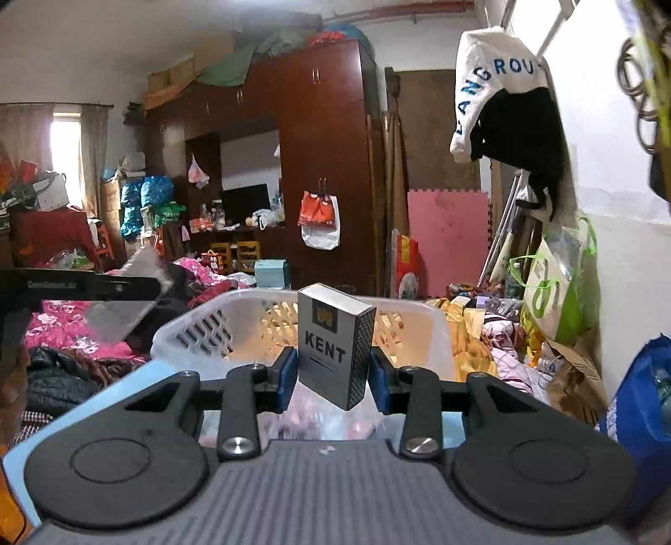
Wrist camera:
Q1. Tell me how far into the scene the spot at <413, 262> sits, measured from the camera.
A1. approx. 256.7cm

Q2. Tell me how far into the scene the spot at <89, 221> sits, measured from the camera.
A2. approx. 266.6cm

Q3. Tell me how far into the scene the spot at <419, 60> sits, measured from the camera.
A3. approx. 233.0cm

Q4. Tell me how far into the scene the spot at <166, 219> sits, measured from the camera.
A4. approx. 281.9cm

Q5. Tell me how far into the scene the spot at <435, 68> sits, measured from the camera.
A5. approx. 230.0cm

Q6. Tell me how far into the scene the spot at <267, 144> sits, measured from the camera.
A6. approx. 298.4cm

